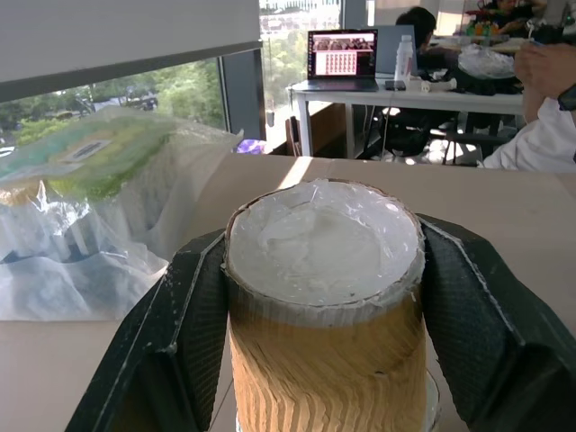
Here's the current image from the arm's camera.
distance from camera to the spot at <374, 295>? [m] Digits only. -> 0.076
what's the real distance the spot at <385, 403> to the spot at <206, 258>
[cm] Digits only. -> 5.7
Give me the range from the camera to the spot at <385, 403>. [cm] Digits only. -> 8.7
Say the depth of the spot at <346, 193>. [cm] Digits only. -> 11.2
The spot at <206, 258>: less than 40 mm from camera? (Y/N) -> N.
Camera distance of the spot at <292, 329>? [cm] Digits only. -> 7.8
